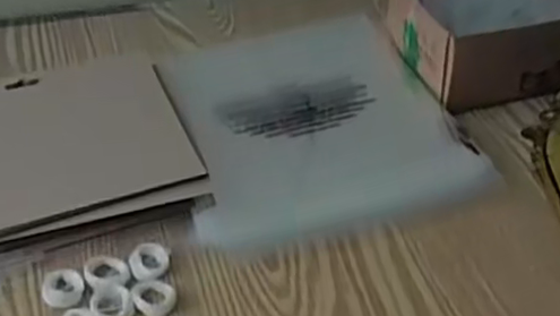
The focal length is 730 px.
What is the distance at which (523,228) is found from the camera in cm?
48.4

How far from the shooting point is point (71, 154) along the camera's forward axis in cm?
54.3

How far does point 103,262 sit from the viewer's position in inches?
18.45

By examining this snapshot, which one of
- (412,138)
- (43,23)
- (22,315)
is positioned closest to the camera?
(22,315)

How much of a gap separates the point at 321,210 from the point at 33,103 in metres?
0.24

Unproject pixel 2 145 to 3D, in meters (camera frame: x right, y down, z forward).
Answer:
(-0.202, -0.009, 0.550)

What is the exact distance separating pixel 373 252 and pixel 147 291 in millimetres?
145

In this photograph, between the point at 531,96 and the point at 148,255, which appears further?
the point at 531,96

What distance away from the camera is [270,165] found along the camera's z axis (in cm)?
53.5

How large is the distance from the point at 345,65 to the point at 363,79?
2.5 centimetres

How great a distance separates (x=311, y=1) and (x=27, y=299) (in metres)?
0.41

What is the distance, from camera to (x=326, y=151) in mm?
549

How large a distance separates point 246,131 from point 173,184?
0.246 feet

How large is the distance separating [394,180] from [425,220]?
0.04m

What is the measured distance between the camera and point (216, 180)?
1.701 feet

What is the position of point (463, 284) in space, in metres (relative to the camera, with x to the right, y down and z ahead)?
(0.115, 0.080, 0.452)

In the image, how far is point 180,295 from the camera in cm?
45.0

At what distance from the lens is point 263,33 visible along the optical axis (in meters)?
0.68

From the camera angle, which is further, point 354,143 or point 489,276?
point 354,143

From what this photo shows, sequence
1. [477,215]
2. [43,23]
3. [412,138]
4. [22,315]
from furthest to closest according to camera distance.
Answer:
[43,23], [412,138], [477,215], [22,315]

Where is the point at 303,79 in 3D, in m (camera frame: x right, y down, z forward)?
(0.020, -0.065, 0.610)

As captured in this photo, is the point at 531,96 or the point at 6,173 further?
the point at 531,96

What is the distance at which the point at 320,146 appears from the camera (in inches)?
21.78
